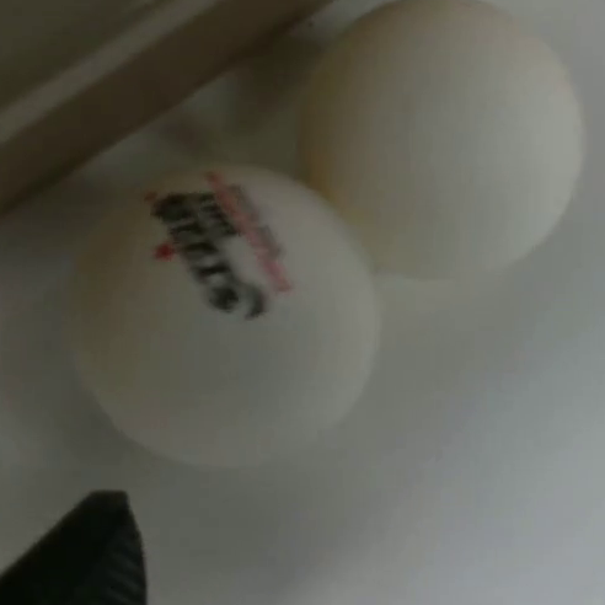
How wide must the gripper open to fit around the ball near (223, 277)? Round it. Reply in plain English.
Something like 4 cm.

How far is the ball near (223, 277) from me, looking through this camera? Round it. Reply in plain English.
It's about 13 cm away.

